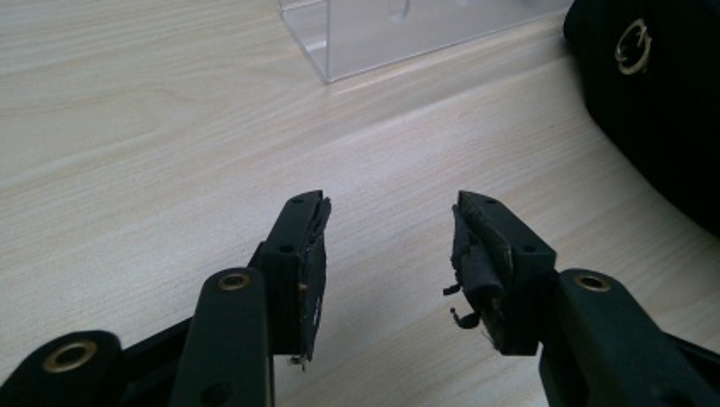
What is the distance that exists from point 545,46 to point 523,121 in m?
0.070

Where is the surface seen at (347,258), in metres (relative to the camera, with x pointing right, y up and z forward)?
(-0.005, -0.023, 0.153)

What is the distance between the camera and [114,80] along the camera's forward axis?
7.43 inches

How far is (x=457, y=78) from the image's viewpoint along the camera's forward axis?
0.211m

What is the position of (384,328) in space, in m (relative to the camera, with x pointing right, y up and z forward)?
(0.009, -0.048, 0.141)

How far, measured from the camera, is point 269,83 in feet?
0.645

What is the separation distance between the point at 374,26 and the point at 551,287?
159 mm

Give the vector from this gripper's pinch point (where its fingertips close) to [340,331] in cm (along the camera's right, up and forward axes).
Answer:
(-1.7, -4.1, 2.6)

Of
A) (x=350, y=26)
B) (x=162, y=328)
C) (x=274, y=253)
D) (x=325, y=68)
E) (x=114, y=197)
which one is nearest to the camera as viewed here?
(x=274, y=253)

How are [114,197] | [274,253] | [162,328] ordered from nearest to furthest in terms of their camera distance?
1. [274,253]
2. [162,328]
3. [114,197]

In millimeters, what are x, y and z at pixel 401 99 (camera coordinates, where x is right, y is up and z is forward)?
(22, 57, 200)

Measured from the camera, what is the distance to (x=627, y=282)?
0.159 metres

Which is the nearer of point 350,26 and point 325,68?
point 350,26

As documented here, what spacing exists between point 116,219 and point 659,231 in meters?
0.245

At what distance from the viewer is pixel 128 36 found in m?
0.205

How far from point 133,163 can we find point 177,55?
0.239ft

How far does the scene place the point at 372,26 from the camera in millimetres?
187

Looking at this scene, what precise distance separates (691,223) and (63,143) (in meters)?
0.300

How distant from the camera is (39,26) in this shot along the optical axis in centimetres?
20.3

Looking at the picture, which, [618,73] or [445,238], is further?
[618,73]

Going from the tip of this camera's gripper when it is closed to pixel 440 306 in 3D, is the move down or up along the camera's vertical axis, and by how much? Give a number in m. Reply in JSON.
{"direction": "down", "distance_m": 0.033}

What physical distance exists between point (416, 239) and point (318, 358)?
0.206 ft

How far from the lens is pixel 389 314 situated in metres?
0.144

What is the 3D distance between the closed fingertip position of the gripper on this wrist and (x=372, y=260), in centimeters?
4.4

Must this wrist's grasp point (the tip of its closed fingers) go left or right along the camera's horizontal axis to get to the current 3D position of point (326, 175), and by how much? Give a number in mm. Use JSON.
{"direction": "left", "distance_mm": 25}

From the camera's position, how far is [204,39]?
0.684ft

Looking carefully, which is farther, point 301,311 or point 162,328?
point 162,328
